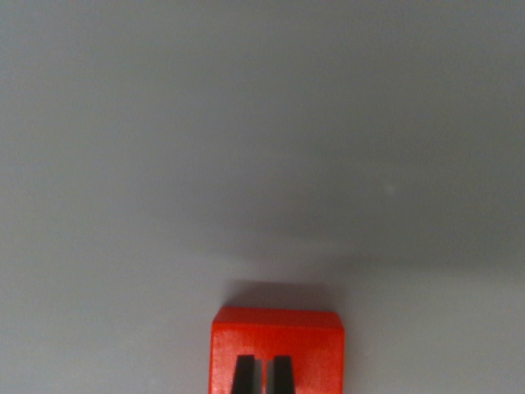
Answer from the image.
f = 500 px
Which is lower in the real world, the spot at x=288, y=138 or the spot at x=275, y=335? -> spot at x=288, y=138
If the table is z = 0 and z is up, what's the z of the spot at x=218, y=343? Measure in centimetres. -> 2.2
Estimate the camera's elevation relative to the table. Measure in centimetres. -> 18.3
